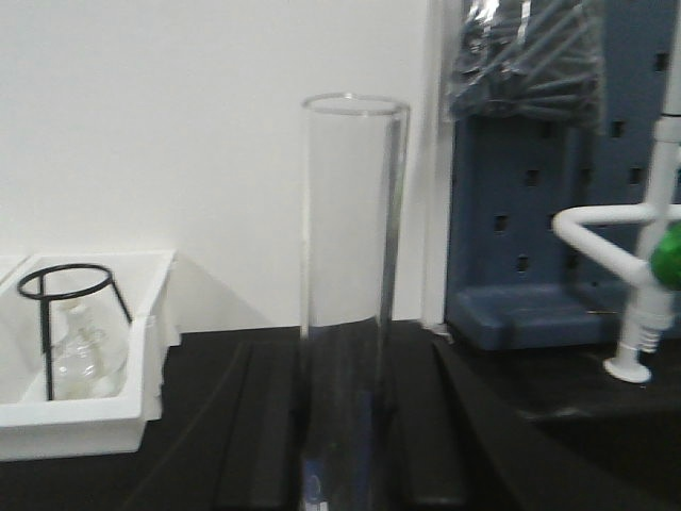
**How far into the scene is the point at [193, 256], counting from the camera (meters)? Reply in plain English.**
The point at [193, 256] is at a depth of 0.644 meters.

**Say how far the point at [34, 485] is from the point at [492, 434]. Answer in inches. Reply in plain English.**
The distance of the point at [34, 485] from the point at [492, 434] is about 18.6 inches.

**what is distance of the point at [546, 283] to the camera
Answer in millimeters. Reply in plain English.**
The camera sees the point at [546, 283] at a depth of 693 millimeters.

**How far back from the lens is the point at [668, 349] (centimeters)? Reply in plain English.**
The estimated depth of the point at [668, 349] from the camera is 63.7 centimeters.

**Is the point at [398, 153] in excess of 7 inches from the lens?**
No.

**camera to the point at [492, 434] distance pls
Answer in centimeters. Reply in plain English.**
The distance from the camera to the point at [492, 434] is 7.7 centimeters.

